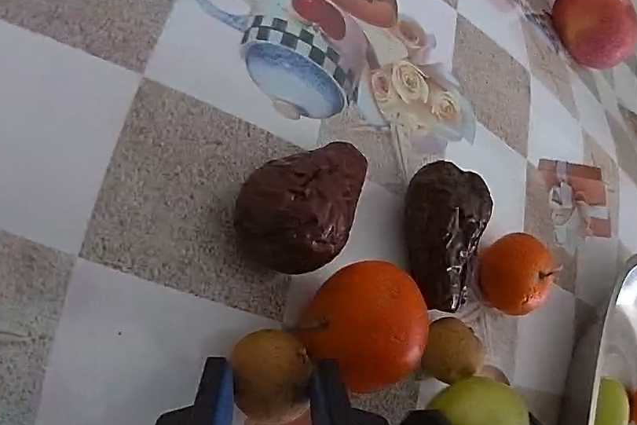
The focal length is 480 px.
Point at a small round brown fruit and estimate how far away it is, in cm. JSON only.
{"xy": [272, 366], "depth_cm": 12.4}
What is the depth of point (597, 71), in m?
0.354
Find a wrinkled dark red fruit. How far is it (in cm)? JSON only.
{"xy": [298, 203], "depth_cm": 12.8}
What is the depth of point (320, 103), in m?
0.175
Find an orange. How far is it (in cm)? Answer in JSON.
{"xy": [364, 320], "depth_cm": 12.6}
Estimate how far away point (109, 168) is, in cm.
13.3
